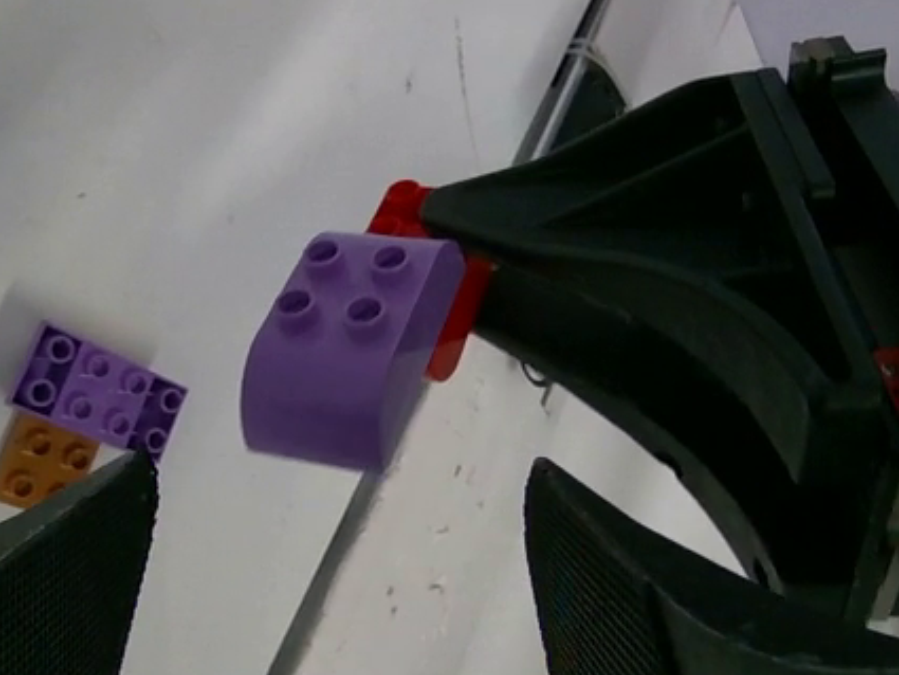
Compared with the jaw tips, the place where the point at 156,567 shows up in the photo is lower.
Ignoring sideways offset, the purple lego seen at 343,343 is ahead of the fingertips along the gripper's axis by 3.0 cm.
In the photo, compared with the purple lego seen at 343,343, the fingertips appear lower.
